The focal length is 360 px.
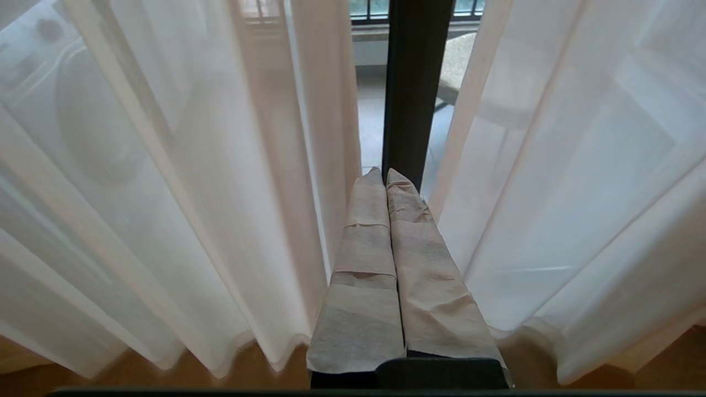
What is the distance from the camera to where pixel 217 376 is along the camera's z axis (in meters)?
1.020

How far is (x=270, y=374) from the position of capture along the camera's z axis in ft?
3.369

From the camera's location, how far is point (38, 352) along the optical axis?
0.952 meters

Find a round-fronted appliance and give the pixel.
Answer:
[94, 127]

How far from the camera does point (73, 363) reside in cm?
103.6
